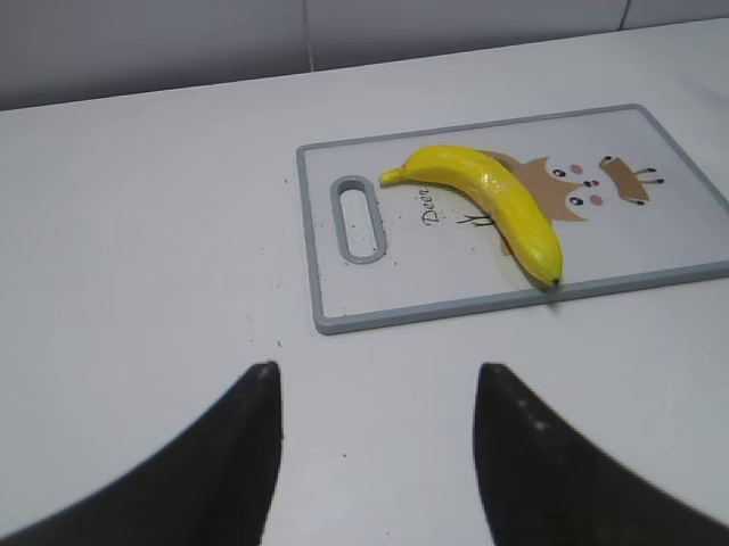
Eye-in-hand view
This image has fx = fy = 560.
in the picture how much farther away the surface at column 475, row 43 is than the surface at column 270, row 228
About 22.5 cm
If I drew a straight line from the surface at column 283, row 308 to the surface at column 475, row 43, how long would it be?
About 47.4 cm
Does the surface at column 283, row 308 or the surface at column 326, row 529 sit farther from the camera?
The surface at column 283, row 308
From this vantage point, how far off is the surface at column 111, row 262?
About 48.3 cm
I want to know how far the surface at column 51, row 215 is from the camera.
About 52.6 cm
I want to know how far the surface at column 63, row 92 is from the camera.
About 68.7 cm
